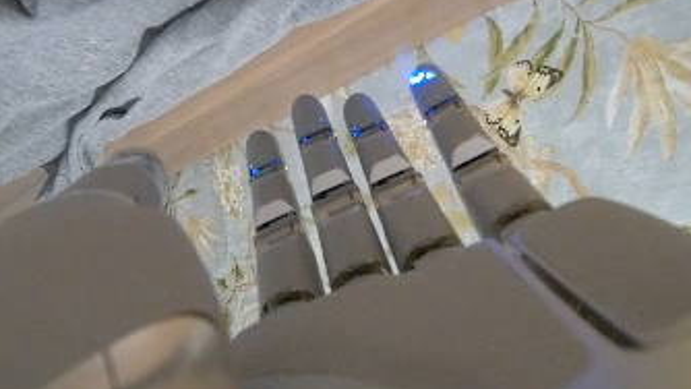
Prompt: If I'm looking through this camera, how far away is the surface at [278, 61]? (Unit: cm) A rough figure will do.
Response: 41 centimeters

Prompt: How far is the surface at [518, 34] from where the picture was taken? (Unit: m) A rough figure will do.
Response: 0.48 meters

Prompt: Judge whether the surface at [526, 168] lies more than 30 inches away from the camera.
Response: nope

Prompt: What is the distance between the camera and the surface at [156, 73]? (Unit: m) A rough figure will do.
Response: 0.26 meters

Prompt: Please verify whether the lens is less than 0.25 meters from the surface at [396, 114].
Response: nope

